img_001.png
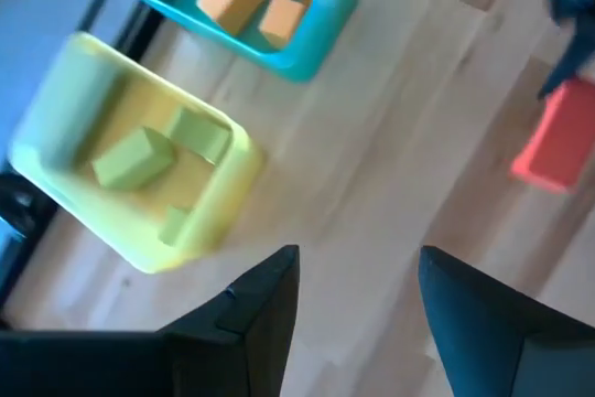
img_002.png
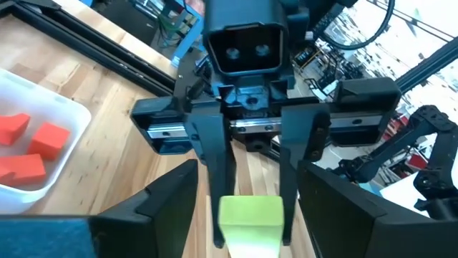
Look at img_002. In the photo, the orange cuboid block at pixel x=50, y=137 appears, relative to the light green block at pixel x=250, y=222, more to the left.
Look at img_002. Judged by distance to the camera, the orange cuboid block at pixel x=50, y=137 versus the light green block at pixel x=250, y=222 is farther.
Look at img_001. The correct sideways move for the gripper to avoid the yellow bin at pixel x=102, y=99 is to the right.
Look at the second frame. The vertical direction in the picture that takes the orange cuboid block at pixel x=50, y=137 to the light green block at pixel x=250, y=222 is down.
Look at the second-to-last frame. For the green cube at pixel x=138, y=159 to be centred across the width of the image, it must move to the right.
